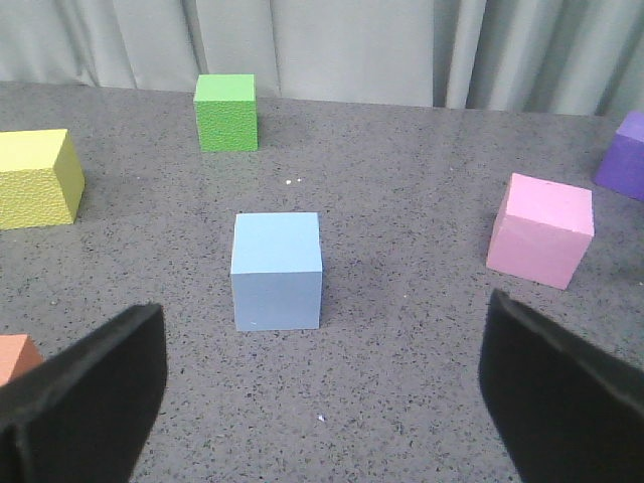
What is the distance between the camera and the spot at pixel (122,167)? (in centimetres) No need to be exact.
Around 51 centimetres.
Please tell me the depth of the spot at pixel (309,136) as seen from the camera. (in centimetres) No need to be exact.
Close to 57 centimetres.
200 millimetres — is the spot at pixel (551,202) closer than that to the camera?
No
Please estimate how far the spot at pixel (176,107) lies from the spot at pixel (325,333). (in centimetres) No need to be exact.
They're about 38 centimetres apart.
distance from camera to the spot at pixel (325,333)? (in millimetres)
Approximately 358 millimetres.
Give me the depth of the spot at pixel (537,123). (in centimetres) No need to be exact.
The depth is 61 centimetres.
